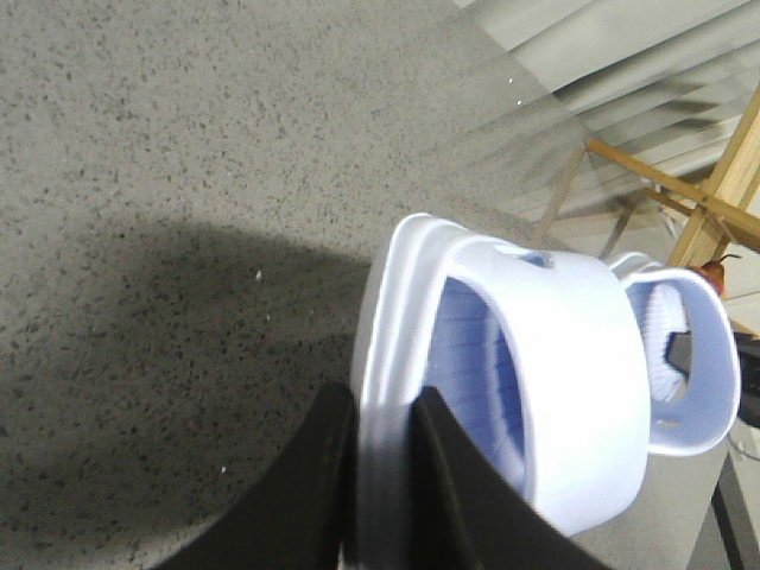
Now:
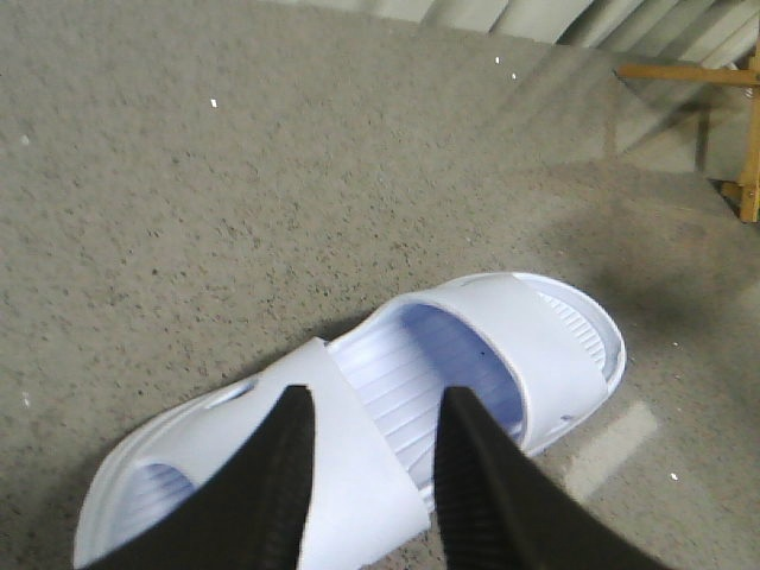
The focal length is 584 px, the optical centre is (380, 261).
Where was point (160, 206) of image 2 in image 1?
[202, 42]
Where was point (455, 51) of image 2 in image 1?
[481, 52]
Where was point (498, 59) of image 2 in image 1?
[510, 80]
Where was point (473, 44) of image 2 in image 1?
[495, 55]
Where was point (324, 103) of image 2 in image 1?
[373, 32]
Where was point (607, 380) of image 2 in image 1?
hidden
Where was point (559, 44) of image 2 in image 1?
[554, 95]
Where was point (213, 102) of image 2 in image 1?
out of view
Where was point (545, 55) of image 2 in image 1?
[542, 98]
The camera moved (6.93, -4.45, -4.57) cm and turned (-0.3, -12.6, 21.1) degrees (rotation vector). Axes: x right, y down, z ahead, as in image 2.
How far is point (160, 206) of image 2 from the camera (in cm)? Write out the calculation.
Same point in image 1: (202, 42)
Lens distortion: small
Without the rotation = (202, 42) rotated by (0.3, 12.6, -21.1) degrees = (270, 102)
Parallax in x = 270 − 160 = 110 px
Pixels from centre = 270 − 380 = -110 px
Depth = (focal length × move right − pixels from centre × move ahead) / parallax = (584 × 6.93 − (-110) × (-4.57)) / 110 = (4047.12 − 502.7) / 110 = 3544.42 / 110 = 32.2 cm
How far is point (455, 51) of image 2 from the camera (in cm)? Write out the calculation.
Same point in image 1: (481, 52)
Lens distortion: small
Without the rotation = (481, 52) rotated by (0.3, 12.6, -21.1) degrees = (528, -9)
Parallax in x = 528 − 455 = 73 px
Pixels from centre = 528 − 380 = 148 px
Depth = (focal length × move right − pixels from centre × move ahead) / parallax = (584 × 6.93 − 148 × (-4.57)) / 73 = (4047.12 − (-676.36)) / 73 = 4723.48 / 73 = 64.7 cm
